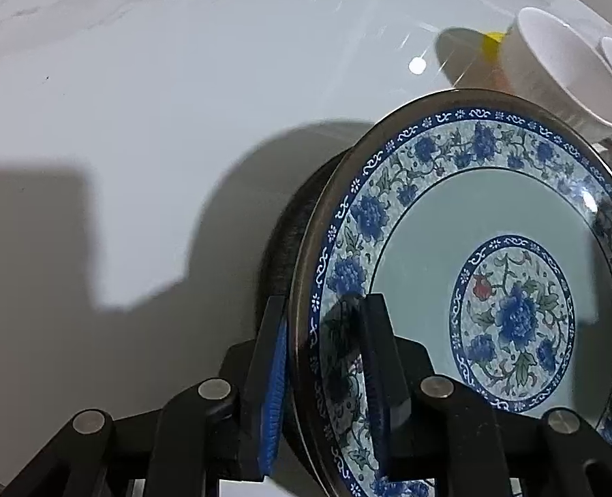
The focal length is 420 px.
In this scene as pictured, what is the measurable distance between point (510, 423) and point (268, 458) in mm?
49

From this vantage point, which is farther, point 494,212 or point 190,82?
point 190,82

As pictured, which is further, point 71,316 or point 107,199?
point 107,199

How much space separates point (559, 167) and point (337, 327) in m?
0.136

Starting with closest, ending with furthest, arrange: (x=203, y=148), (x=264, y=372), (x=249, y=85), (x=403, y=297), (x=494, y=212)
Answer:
(x=264, y=372)
(x=403, y=297)
(x=494, y=212)
(x=203, y=148)
(x=249, y=85)

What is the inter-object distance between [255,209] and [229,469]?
0.136 meters

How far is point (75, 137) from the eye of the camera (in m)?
0.180

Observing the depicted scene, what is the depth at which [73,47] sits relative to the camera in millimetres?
198

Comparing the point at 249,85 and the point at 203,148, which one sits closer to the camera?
the point at 203,148

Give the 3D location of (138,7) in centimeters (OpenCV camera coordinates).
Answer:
(-11.1, -15.1, 22.2)

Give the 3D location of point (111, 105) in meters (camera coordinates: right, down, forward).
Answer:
(-0.102, -0.071, 0.191)

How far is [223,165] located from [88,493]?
164 millimetres

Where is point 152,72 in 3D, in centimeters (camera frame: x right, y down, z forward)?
(-8.6, -9.4, 20.5)

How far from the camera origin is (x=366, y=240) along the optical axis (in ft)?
0.438

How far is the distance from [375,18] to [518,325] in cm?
24.1

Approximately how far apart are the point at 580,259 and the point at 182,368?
0.609ft

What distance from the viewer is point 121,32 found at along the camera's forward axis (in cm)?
21.0

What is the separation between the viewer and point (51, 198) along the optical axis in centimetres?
16.6

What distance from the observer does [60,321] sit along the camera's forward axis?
0.491 feet

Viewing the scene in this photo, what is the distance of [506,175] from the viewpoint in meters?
0.164

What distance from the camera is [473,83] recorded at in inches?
10.92

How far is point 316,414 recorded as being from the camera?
0.106 m

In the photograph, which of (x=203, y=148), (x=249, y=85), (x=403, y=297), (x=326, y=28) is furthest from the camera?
(x=326, y=28)
